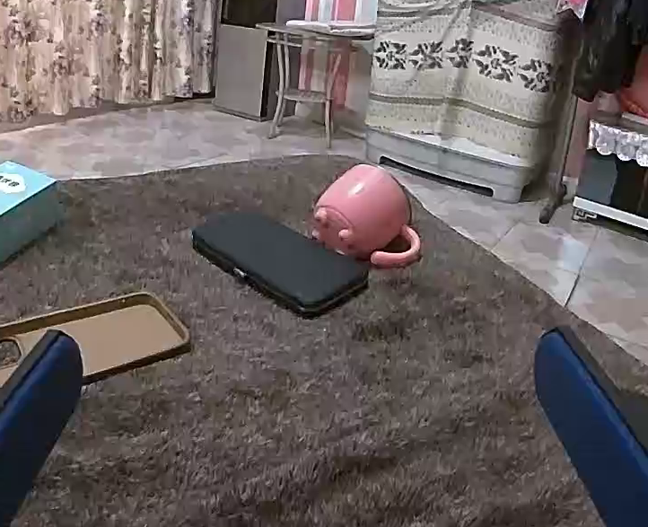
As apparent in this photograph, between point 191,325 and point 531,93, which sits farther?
point 531,93

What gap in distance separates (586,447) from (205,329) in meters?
0.332

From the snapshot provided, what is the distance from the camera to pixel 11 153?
6.682 feet

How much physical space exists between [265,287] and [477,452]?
0.694 ft

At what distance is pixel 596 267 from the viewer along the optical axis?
169.0 cm

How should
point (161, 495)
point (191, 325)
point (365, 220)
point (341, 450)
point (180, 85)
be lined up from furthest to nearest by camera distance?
point (180, 85), point (365, 220), point (191, 325), point (341, 450), point (161, 495)

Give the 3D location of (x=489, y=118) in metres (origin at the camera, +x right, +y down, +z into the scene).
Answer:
(0.652, -0.549, 2.049)

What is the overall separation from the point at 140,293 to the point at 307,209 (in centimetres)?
21.9

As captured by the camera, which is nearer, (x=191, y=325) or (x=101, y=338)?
(x=101, y=338)

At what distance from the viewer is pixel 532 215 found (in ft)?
6.752

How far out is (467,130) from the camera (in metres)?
2.118

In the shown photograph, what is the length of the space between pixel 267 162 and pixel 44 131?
213.9 centimetres

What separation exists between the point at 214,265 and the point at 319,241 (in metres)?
0.101

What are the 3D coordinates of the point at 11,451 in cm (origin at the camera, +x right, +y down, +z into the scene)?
(-5.1, 3.3, 7.8)

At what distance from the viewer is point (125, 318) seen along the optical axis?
0.390 m

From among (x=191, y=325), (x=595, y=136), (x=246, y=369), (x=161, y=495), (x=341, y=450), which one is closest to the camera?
(x=161, y=495)

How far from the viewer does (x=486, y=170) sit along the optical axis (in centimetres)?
213.3

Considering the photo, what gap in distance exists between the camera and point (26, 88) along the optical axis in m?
2.257

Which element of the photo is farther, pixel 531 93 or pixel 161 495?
pixel 531 93

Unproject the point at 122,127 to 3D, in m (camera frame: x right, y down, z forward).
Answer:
(-0.969, -0.632, 2.485)

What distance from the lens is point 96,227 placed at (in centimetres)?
48.8

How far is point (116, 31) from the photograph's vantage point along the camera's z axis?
250.6 cm
